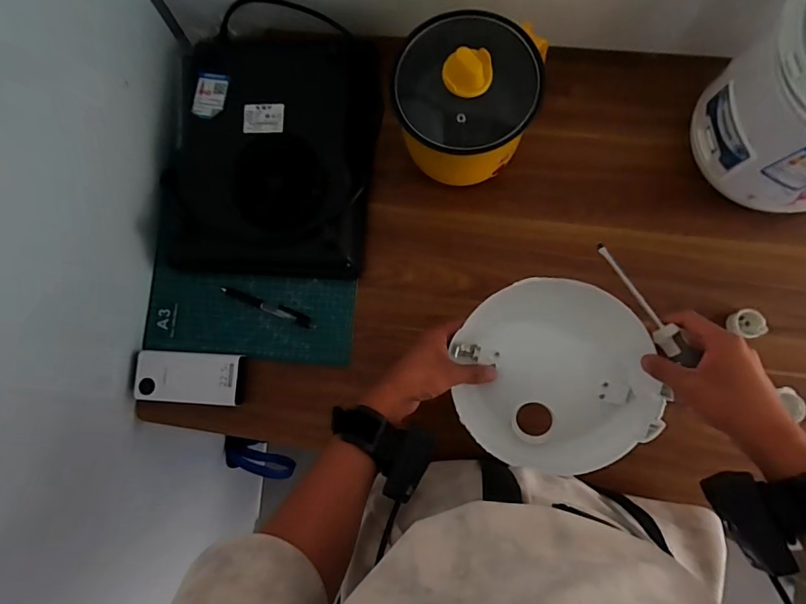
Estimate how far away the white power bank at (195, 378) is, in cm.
59.1
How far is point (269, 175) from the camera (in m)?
0.578
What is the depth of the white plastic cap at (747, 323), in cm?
54.8
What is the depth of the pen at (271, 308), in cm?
60.7
